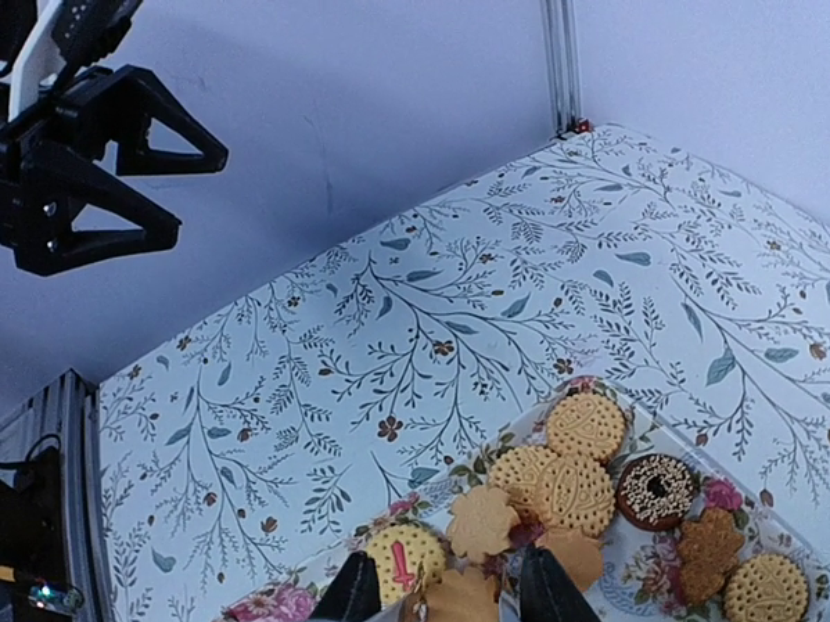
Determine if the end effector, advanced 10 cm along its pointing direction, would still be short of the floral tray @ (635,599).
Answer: No.
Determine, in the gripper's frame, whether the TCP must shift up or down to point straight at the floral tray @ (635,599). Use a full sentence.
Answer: For pointing at the floral tray @ (635,599), the required vertical shift in the gripper's own frame is down.
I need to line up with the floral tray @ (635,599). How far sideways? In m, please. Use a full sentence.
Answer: The side offset from the fingertips to the floral tray @ (635,599) works out to 0.097 m to the right.
